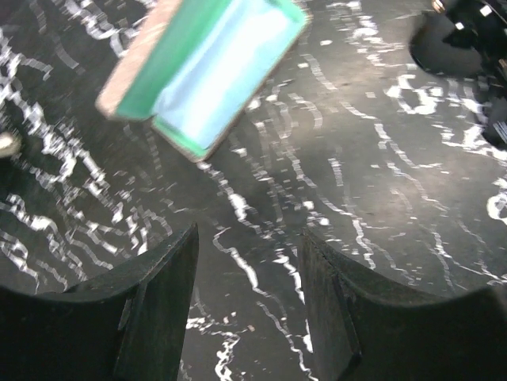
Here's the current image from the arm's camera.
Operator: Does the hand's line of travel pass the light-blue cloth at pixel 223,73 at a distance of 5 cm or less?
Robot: Yes.
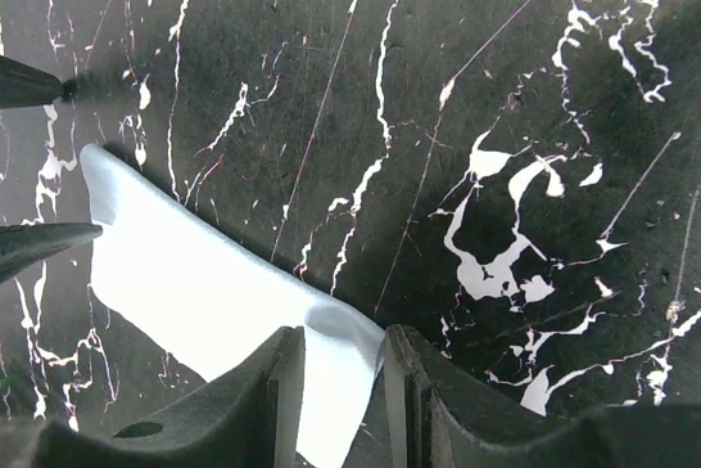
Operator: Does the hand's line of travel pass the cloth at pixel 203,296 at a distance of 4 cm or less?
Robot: No.
